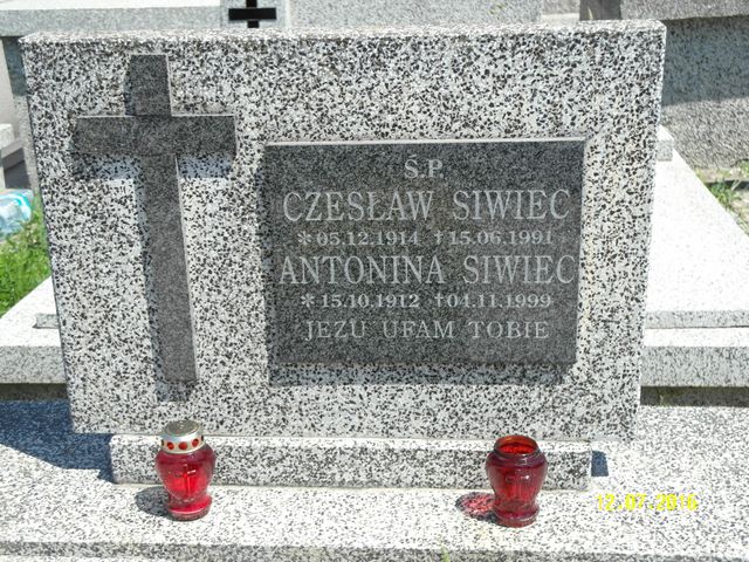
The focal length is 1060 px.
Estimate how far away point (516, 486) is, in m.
1.345
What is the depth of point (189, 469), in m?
1.391
